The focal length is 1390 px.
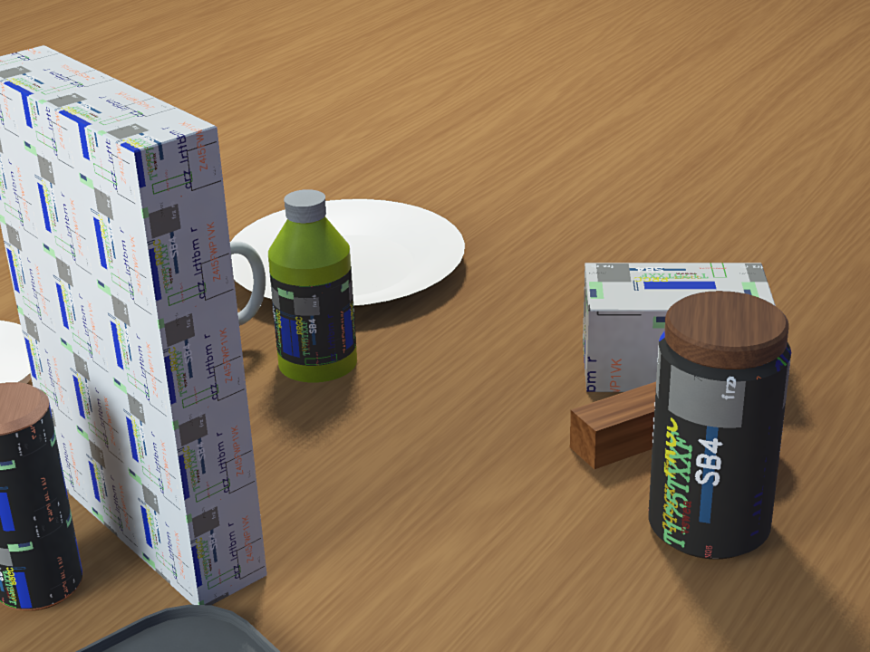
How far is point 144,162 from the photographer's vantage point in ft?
2.260

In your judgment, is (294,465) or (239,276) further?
(239,276)

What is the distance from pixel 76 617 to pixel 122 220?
0.258 meters

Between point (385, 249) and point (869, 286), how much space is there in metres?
0.416

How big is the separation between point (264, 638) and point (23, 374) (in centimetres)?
36.6

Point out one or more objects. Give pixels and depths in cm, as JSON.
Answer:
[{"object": "block", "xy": [613, 426], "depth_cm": 93.5}, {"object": "jar", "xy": [718, 423], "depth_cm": 80.2}]

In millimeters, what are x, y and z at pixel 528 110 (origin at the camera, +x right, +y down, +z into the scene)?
(104, -240, 1538)

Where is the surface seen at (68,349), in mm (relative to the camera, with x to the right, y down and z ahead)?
(-223, 14, 843)

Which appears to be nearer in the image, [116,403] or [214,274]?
[214,274]

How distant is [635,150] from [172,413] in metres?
0.789

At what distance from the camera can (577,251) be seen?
123.1cm

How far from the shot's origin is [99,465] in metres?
0.872

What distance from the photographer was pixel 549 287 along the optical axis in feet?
3.850

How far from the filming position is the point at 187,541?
805 mm

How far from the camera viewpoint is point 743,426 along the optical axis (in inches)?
31.58

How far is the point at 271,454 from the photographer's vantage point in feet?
3.182

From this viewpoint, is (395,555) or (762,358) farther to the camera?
(395,555)

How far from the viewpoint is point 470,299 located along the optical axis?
3.803 feet
